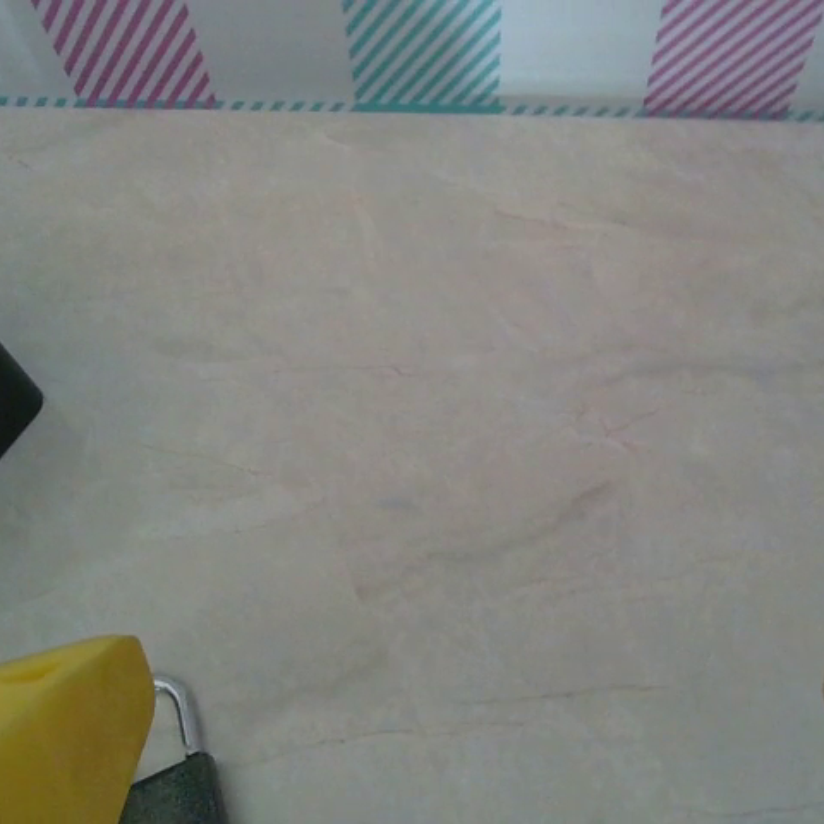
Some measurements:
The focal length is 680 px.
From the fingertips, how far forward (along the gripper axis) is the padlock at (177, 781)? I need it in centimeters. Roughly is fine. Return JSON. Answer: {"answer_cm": 5}
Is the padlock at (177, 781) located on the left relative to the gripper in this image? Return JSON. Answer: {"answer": true}
